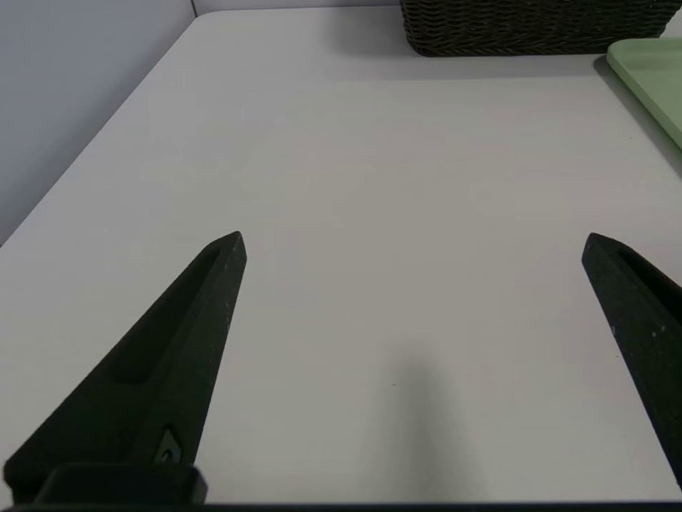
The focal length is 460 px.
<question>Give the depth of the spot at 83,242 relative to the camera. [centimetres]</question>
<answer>The depth is 27.8 centimetres.</answer>
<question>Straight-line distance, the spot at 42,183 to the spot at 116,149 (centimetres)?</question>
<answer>The distance is about 5.4 centimetres.</answer>
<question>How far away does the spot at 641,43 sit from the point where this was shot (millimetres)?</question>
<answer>394 millimetres, roughly.</answer>
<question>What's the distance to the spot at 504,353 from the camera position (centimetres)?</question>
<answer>19.8 centimetres from the camera.</answer>
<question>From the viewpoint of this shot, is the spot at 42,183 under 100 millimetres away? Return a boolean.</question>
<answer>False</answer>
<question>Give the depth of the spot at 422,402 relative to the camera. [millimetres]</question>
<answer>Estimated at 185 millimetres.</answer>
